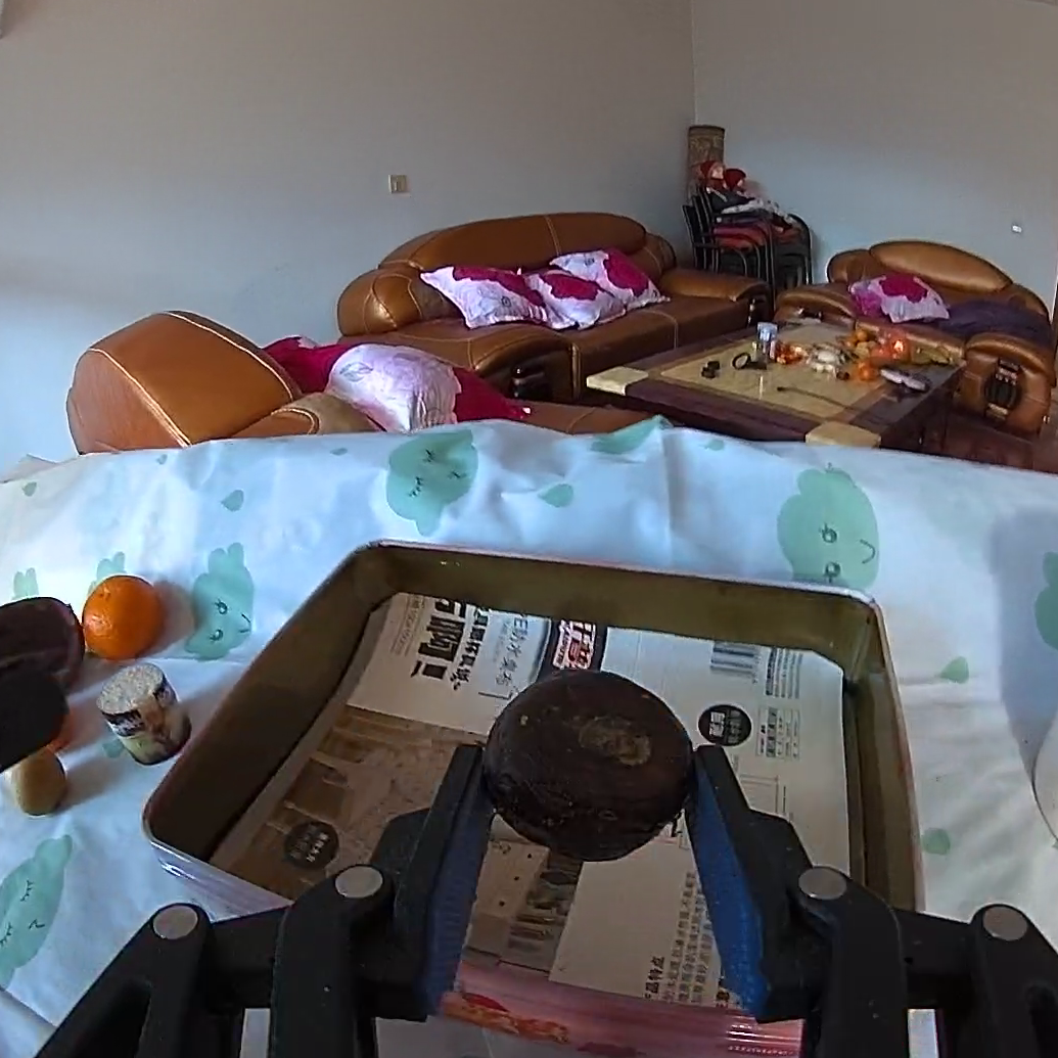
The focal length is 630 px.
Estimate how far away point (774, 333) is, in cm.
170.4
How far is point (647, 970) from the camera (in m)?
0.15
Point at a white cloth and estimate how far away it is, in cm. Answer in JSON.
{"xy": [475, 491], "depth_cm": 27.1}
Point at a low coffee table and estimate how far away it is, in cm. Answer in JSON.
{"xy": [792, 383], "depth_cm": 158.1}
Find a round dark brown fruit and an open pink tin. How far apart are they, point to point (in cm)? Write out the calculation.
Round dark brown fruit: pixel (590, 779), depth ≈ 10.5 cm
Open pink tin: pixel (881, 716), depth ≈ 17.7 cm
Gap across the image ≈ 9.1 cm
Depth gap = 17.7 - 10.5 = 7.2 cm
Straight-line distance = √(gap across the image² + depth gap²) = √(9.1² + 7.2²) = 11.6 cm
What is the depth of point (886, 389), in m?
1.58
